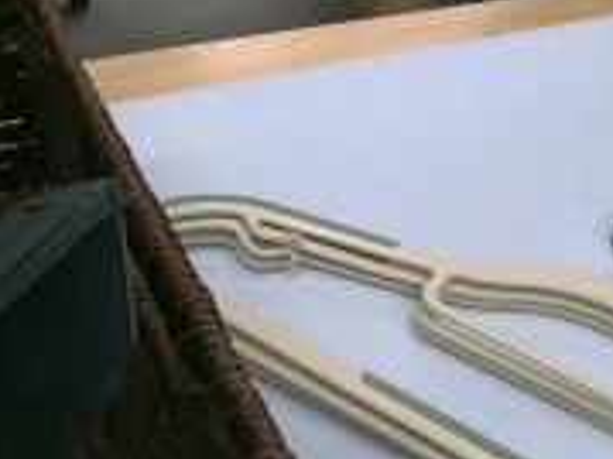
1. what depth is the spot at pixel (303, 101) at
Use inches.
18.8 in
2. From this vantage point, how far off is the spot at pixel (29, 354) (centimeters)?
7.4 cm
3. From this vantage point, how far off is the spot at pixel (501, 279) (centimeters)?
34.8 cm
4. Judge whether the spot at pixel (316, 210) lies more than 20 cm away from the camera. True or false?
true
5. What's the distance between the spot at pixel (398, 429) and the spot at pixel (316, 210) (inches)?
5.5 in
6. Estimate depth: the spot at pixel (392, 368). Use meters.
0.316 m
